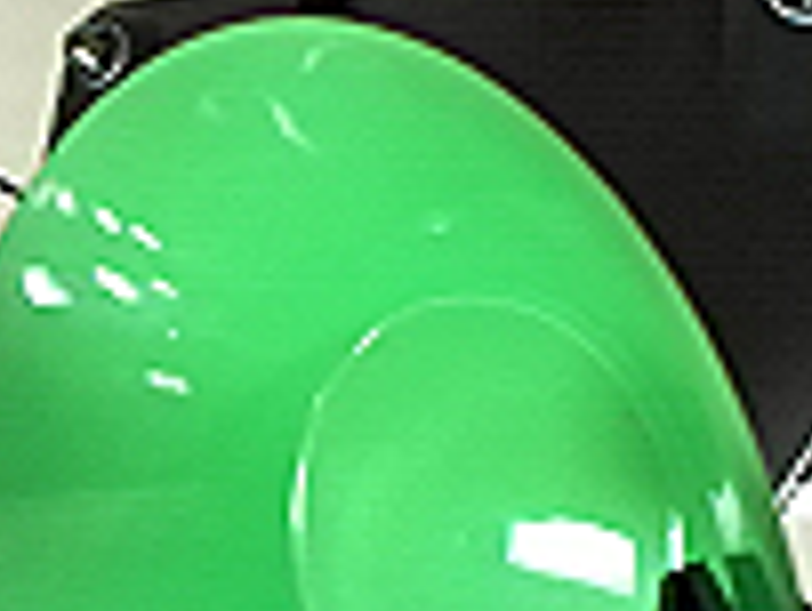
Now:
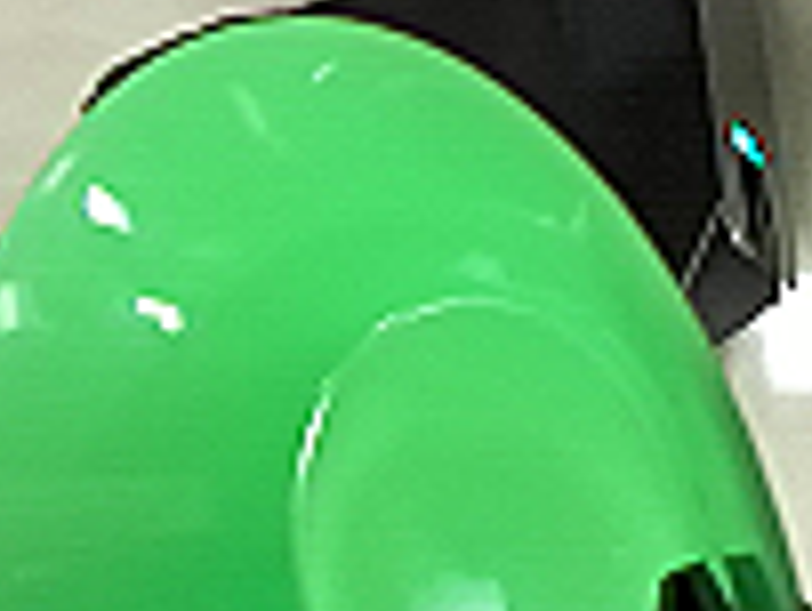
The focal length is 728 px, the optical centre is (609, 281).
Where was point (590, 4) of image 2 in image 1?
[768, 39]
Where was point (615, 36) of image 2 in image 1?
[793, 82]
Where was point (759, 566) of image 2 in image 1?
on the gripper
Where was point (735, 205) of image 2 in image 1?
out of view
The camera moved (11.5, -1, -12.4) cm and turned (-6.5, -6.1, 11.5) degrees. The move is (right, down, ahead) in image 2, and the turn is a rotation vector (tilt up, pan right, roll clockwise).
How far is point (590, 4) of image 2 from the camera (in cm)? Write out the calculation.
Match in image 1: (768, 39)
Lens distortion: small
With the camera's turn undone = (768, 39) rotated by (6.5, 6.1, -11.5) degrees = (796, -102)
Parallax in x = 796 − 590 = 206 px
Pixels from centre = 796 − 609 = 187 px
Depth = (focal length × move right − pixels from centre × move ahead) / parallax = (728 × 11.5 − 187 × (-12.4)) / 206 = (8372 − (-2318.8)) / 206 = 10690.8 / 206 = 51.9 cm
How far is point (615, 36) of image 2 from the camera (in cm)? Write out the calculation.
Match in image 1: (793, 82)
Lens distortion: small
With the camera's turn undone = (793, 82) rotated by (6.5, 6.1, -11.5) degrees = (831, -61)
Parallax in x = 831 − 615 = 216 px
Pixels from centre = 831 − 609 = 222 px
Depth = (focal length × move right − pixels from centre × move ahead) / parallax = (728 × 11.5 − 222 × (-12.4)) / 216 = (8372 − (-2752.8)) / 216 = 11124.8 / 216 = 51.5 cm
